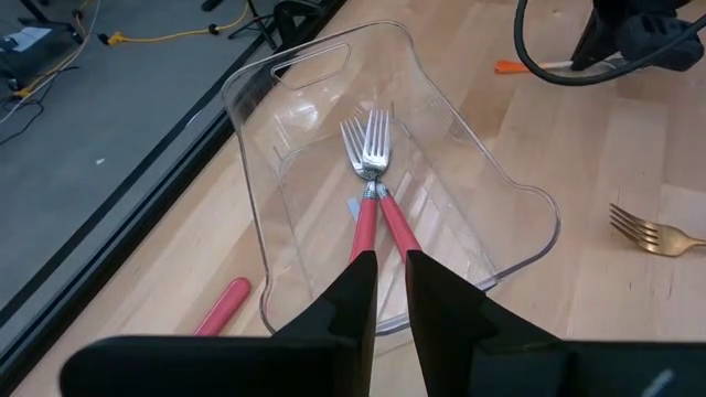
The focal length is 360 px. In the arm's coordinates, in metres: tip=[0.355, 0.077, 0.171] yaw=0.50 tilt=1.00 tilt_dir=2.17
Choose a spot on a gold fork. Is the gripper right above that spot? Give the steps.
Gold fork: at (660, 238)
Going straight down, the gripper lands at: (410, 378)
Gap right in the picture ≈ 0.199 m
Gap up in the picture ≈ 0.089 m
Picture right, in the arm's axes = (cos(yaw), sin(yaw)) = (cos(0.50), sin(0.50)) = (0.878, 0.479)
Picture up, in the arm's axes = (-sin(yaw), cos(yaw)) = (-0.479, 0.878)
Move = gap right * picture right + gap up * picture up = 0.199 * (0.878, 0.479) + 0.089 * (-0.479, 0.878) = (0.132, 0.173) m
Goal = tip + move = (0.355, 0.077) + (0.132, 0.173) = (0.487, 0.250) m
Length of the move = sqrt(0.132^2 + 0.173^2) = 0.218 m
Lined up (within 0.02 m)? 0.218 >= 0.02, so no
